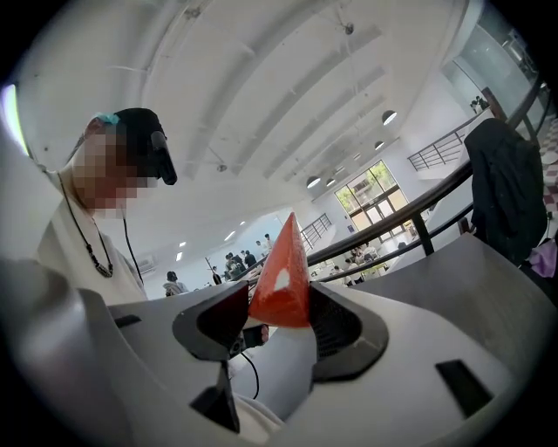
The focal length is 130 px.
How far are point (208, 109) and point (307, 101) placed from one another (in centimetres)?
221.4

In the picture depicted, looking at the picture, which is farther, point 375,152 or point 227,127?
point 375,152

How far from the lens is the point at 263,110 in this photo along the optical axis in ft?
7.668

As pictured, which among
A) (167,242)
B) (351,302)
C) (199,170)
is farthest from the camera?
(199,170)

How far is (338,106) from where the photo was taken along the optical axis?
9.164ft

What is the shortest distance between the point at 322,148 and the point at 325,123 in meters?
1.135

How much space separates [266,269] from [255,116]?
3.235 metres

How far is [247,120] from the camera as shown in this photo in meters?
2.381

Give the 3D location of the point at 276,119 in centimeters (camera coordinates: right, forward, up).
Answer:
(-3.9, 263.0, 231.1)

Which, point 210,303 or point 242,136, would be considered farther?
point 242,136

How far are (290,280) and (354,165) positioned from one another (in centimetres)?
635.3

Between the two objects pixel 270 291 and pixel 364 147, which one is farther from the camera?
pixel 364 147

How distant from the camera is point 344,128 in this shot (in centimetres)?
372.4

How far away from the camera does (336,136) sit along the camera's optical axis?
157.35 inches

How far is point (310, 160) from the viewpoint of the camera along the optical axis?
4700 mm

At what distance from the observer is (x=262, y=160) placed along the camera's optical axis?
12.404 ft

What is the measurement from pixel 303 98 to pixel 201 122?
2.242m

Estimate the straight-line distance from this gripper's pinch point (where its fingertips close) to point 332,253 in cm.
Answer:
84.8

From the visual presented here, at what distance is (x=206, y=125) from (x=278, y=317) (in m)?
2.804

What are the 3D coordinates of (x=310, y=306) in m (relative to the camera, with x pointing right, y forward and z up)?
(0.023, 0.084, -0.063)

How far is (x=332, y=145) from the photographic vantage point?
14.249 feet

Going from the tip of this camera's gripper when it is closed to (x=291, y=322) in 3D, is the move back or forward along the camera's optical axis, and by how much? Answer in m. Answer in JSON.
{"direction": "back", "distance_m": 0.026}

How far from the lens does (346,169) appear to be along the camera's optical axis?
5198 millimetres

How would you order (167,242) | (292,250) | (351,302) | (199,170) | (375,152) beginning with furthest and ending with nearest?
(375,152) → (199,170) → (167,242) → (292,250) → (351,302)

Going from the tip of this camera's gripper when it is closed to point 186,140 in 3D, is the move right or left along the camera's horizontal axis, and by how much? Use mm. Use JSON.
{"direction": "left", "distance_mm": 1650}

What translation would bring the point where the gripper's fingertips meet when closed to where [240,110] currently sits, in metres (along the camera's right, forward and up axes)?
(-0.724, 1.948, 2.130)

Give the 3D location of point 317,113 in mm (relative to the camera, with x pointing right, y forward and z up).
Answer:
(1064, 2949, 2852)
